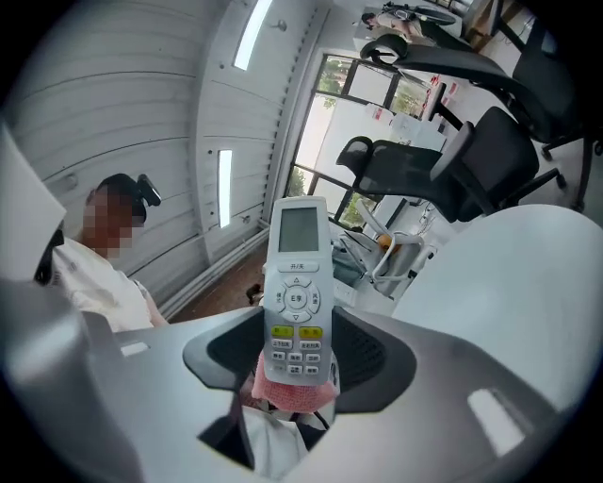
### What's the camera depth reading for the remote control at (296, 282)? Reply in plain English.
The depth is 8 centimetres.

### How much distance separates the camera from the point at (187, 266)? Reply in plain English.
It's about 215 centimetres away.

### Is the point at (341, 114) less than 500 centimetres from the camera? Reply YES or NO.
YES

